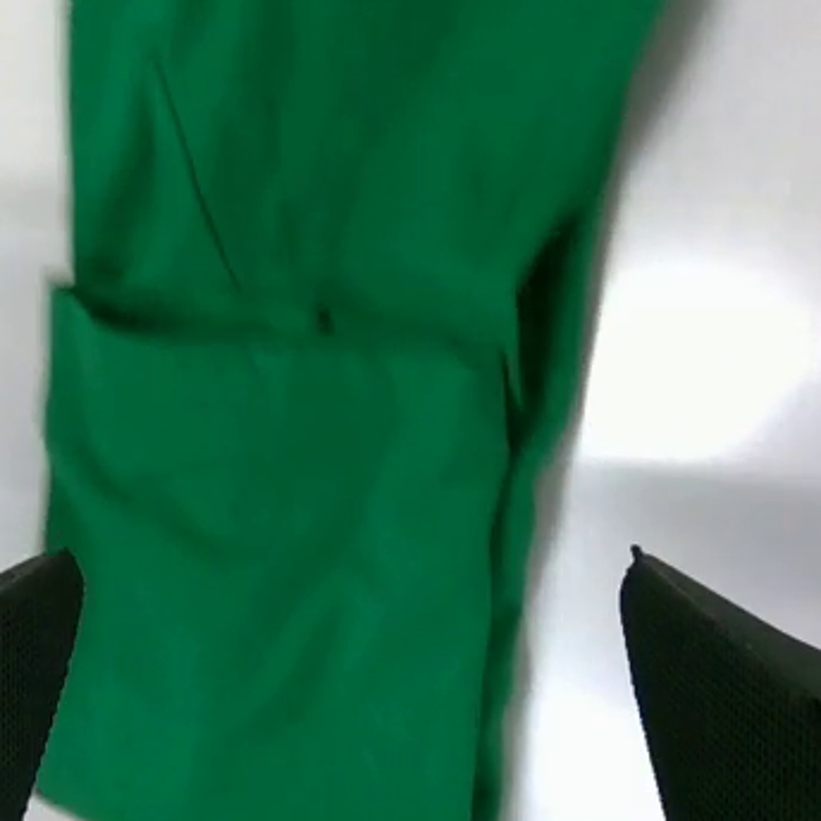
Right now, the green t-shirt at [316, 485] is 122 mm from the gripper tips.
